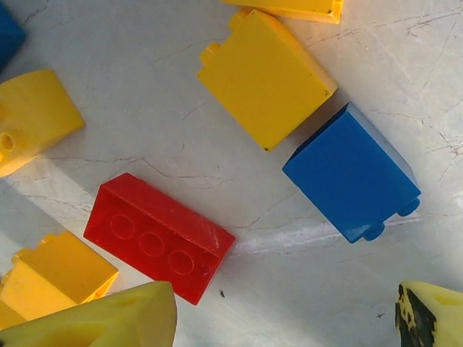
If a crop box centered on the yellow lego at pixel column 261, row 74 were slid until it was centered on the blue brick at pixel column 345, row 168, would it slide left or right?
Answer: right
If the photo were rotated 360 degrees, which side would the blue brick at pixel column 345, row 168 end up on, right or left?
Answer: right
If this photo were flipped top-to-bottom, which side of the red lego at pixel column 167, row 241 would the yellow lego at pixel column 261, row 74 be on: left or right?
Answer: right
